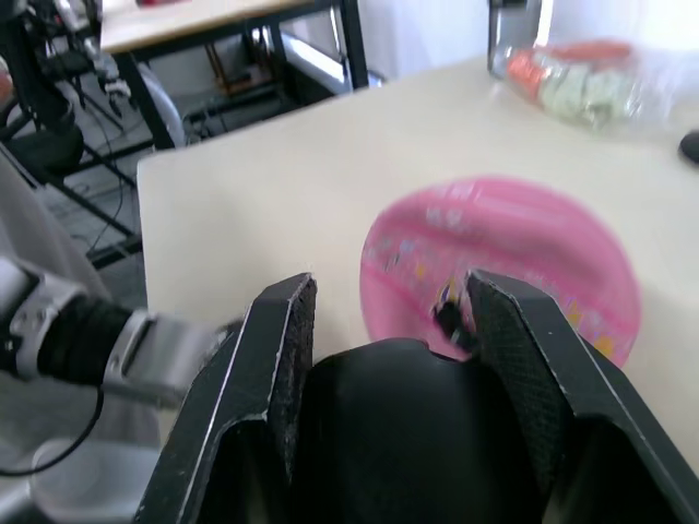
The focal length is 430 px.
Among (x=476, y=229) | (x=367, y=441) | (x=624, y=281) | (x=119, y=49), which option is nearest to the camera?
(x=367, y=441)

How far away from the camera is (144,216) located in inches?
23.07

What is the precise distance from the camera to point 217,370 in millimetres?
63

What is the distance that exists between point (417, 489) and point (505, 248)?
8.43 inches

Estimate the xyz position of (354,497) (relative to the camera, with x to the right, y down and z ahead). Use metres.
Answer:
(0.001, 0.036, 0.063)

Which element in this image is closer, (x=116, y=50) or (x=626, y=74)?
(x=626, y=74)

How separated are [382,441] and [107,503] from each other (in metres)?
0.48

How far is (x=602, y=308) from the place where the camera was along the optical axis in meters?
0.21

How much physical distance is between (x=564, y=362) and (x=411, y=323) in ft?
0.76

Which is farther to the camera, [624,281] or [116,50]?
[116,50]

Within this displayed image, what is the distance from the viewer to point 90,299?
29.9 centimetres

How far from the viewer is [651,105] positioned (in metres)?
0.49

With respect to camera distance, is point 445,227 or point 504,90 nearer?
point 445,227

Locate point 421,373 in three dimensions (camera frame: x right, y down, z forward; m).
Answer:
(0.012, 0.020, 0.074)

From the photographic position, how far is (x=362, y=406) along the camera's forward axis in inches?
2.79

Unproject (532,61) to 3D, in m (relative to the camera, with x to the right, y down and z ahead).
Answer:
(0.259, -0.280, 0.607)

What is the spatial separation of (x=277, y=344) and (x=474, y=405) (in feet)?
0.11

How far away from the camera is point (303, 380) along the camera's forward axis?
0.08m

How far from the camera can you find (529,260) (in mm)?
248

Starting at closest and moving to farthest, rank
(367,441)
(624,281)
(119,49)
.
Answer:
(367,441)
(624,281)
(119,49)

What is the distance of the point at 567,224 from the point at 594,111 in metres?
0.40

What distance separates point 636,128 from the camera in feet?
1.68

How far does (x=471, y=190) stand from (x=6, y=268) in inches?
12.05
